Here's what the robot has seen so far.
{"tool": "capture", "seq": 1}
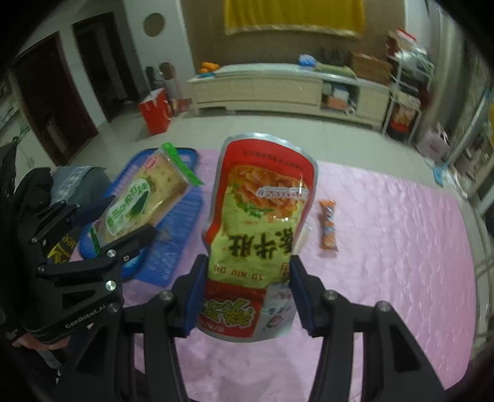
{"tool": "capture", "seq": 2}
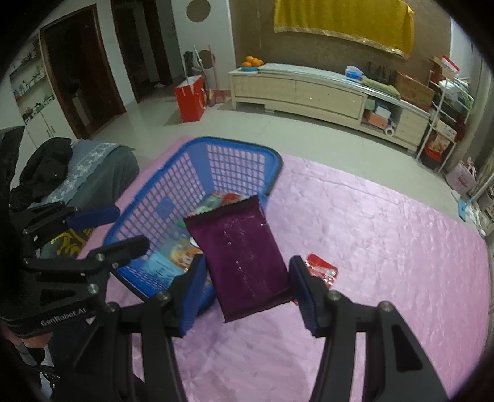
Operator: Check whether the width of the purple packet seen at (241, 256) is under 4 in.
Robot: yes
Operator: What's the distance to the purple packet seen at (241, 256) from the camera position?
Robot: 4.5 in
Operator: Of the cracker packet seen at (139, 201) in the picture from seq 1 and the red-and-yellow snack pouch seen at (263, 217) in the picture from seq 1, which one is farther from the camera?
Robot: the cracker packet
